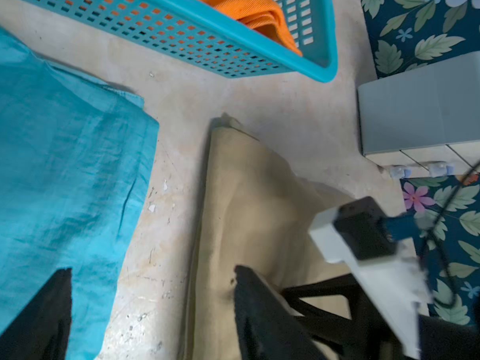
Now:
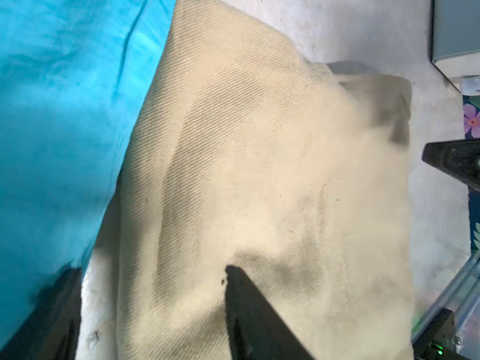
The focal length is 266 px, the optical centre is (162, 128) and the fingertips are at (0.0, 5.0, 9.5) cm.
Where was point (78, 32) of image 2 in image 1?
[100, 204]
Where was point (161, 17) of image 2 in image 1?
[143, 186]
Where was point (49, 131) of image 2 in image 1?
[84, 261]
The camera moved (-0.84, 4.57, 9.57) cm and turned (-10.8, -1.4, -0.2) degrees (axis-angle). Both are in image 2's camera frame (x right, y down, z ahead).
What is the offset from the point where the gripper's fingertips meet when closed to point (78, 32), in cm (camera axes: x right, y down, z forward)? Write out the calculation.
Match in image 1: (100, 204)
Lens distortion: small, but non-square pixels can throw off triangulation
Depth by eye ≈ 9.8 cm
Right of the camera ≈ -3.1 cm
Down from the camera ≈ -3.3 cm
From the fingertips = (right, down, depth) − fingertips = (-3.1, -3.3, 9.8) − (0.0, 5.0, 9.5) = (-3.1, -8.3, 0.3) cm
Would closing now pinch that exact spot? no
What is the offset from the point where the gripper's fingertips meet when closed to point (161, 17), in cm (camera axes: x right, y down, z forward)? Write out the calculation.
Match in image 1: (143, 186)
Lens distortion: small, but non-square pixels can throw off triangulation
Depth by eye ≈ 11.3 cm
Right of the camera ≈ 0.0 cm
Down from the camera ≈ -4.4 cm
From the fingertips = (right, down, depth) − fingertips = (0.0, -4.4, 11.3) − (0.0, 5.0, 9.5) = (0.0, -9.4, 1.8) cm
Would closing now pinch that exact spot? no
